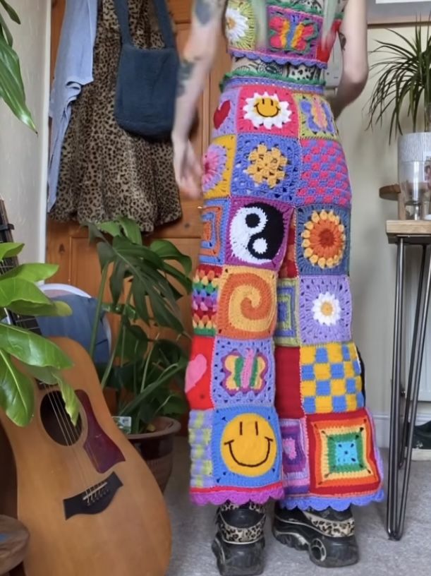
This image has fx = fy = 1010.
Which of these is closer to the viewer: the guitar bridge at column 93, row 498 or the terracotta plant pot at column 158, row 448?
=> guitar bridge
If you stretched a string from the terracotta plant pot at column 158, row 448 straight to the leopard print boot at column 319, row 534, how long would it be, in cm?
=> 52.4
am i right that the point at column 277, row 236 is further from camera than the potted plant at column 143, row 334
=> no
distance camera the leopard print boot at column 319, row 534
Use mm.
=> 2430
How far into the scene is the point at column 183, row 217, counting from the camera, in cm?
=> 375.4
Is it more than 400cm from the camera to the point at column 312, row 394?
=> no
